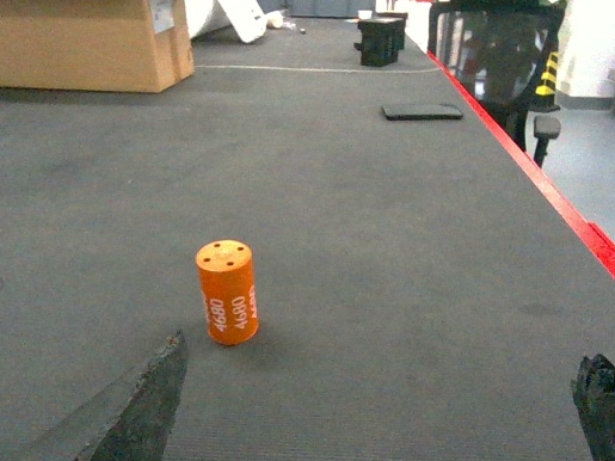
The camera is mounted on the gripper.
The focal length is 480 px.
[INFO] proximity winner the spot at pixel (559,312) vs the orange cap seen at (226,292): The orange cap seen at (226,292).
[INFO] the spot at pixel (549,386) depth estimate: 37.3 centimetres.
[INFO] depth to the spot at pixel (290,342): 41.7 centimetres.
